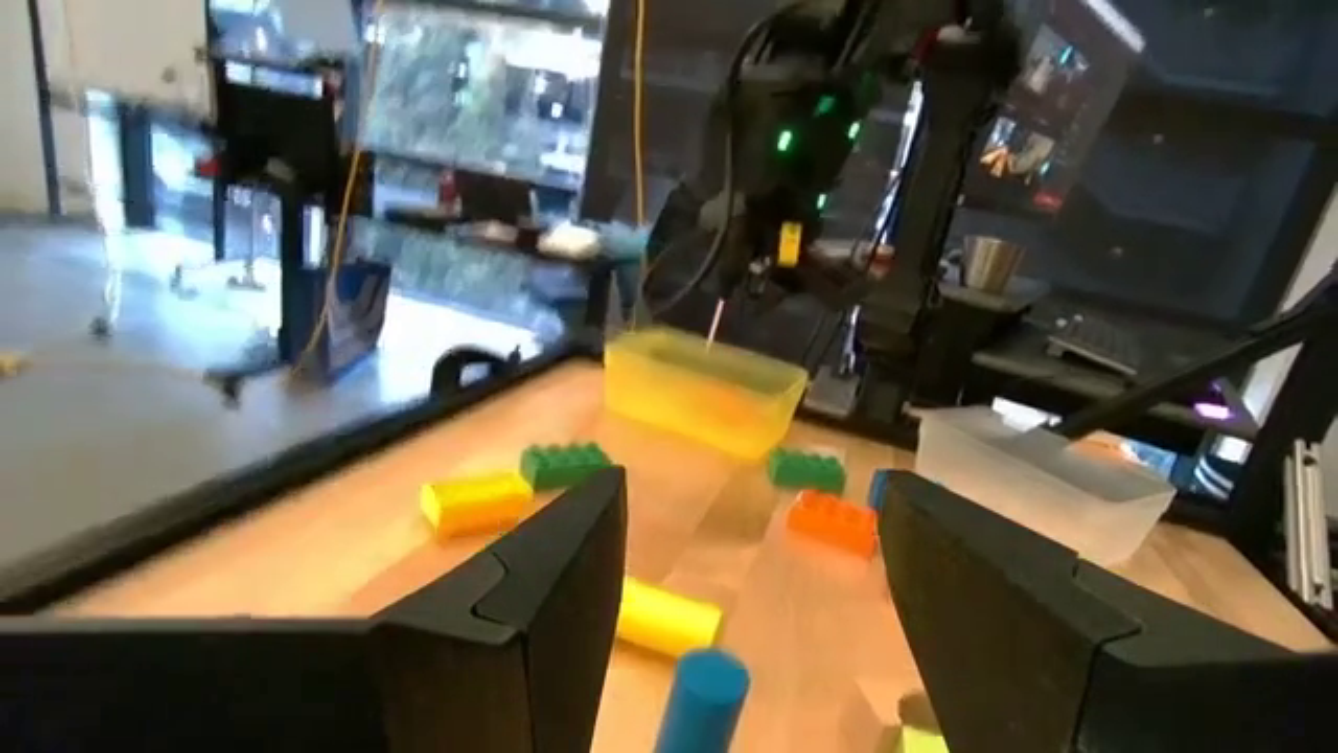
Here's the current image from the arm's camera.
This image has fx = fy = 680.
Measuring distance in pixels from the image's bottom edge, which of the yellow brick near (471, 505) or the yellow cylinder near (665, 620) is closer? the yellow cylinder
For a person facing the camera, which one is on their left, the blue cylinder near (707, 693) or the yellow brick near (471, 505)? the blue cylinder
Suppose the blue cylinder near (707, 693) stays put and the yellow brick near (471, 505) is blown away from it. Would the yellow brick near (471, 505) drift to the right in the photo? no
If your eyes travel up the frame, which of the yellow brick near (471, 505) or the yellow cylinder near (665, 620) is the final one they meet? the yellow brick
If the orange block near (824, 519) gets picked up only if it is not closer to the camera than the blue cylinder near (707, 693), does the orange block near (824, 519) get picked up? yes
